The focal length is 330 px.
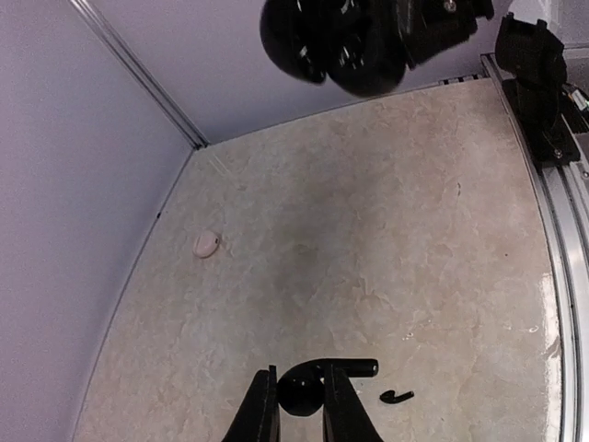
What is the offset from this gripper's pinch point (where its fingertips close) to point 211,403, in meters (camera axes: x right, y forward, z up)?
(-0.107, 0.262, -0.178)

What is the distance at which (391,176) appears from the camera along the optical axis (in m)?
0.441

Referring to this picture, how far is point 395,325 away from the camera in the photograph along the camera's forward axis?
1.040 ft

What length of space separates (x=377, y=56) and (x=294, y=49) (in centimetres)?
2.6

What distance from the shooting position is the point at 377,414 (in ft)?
0.880

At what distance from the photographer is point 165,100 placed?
29.73 inches

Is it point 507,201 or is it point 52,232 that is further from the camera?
point 52,232

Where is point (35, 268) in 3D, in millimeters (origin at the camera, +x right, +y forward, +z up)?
(-480, 462, -86)

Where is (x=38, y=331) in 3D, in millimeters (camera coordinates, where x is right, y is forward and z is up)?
(-476, 444, -204)

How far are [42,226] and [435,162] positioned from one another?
0.679 m

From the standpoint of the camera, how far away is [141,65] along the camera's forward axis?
680 mm

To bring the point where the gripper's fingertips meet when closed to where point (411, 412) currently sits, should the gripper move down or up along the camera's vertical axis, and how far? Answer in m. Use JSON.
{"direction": "down", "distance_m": 0.128}

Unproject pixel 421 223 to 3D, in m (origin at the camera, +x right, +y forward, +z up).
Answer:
(0.151, 0.374, -0.002)

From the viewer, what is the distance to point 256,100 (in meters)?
0.728

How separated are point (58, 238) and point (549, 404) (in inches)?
30.06

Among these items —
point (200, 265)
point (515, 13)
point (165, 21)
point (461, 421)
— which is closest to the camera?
point (461, 421)

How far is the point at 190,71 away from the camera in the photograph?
685 millimetres

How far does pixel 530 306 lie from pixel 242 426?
0.311 meters

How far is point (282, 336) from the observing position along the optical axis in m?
0.372

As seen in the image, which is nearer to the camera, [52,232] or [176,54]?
[52,232]

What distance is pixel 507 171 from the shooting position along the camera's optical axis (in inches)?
13.79

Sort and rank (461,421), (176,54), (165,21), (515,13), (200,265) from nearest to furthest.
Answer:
1. (461,421)
2. (515,13)
3. (200,265)
4. (165,21)
5. (176,54)

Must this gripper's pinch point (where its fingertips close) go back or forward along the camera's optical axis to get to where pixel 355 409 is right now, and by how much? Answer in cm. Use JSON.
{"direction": "back", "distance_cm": 2.6}

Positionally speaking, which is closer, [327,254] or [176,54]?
[327,254]

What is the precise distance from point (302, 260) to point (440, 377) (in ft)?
0.758

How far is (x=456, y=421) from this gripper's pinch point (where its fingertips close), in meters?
0.236

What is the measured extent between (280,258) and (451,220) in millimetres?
232
